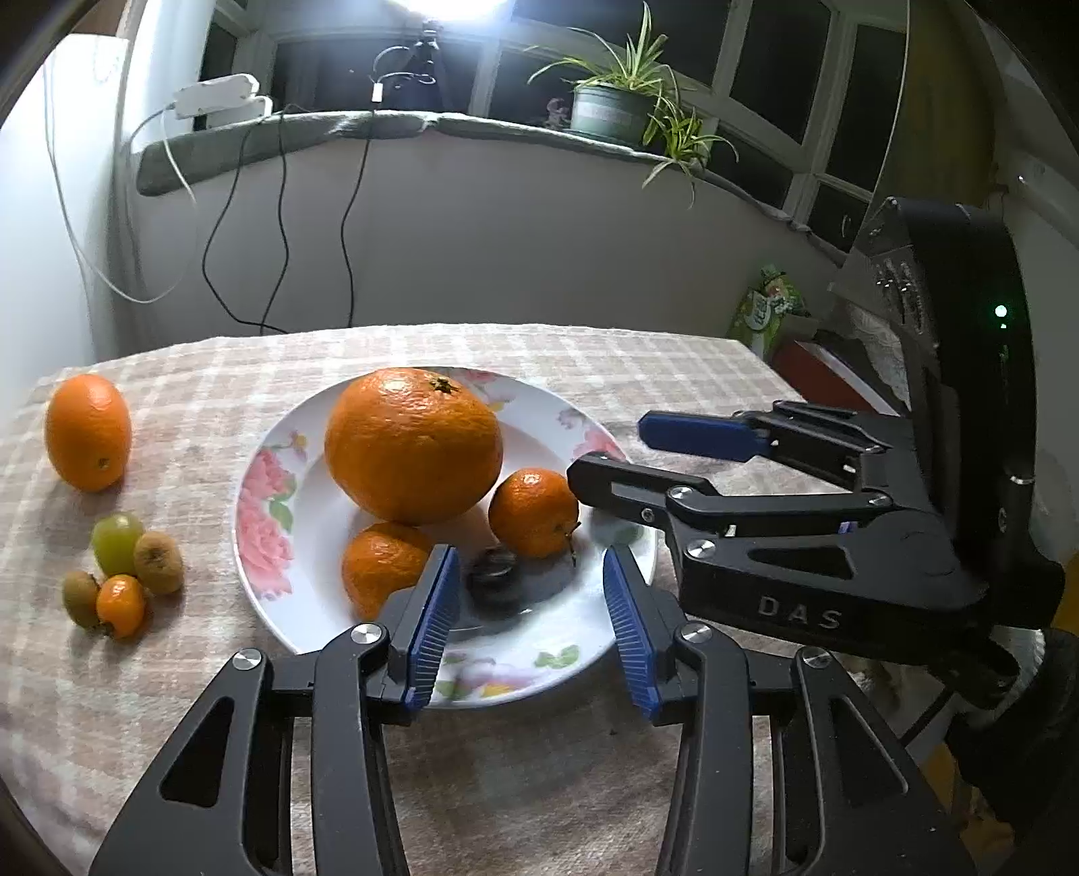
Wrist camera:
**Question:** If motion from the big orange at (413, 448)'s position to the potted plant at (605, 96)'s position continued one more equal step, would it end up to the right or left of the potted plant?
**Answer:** Right

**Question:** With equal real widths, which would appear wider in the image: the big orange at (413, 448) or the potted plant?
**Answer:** The big orange

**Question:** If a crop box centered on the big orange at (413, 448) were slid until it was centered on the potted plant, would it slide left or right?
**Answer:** Right

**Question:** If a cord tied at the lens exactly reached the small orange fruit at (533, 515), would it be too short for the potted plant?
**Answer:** Yes

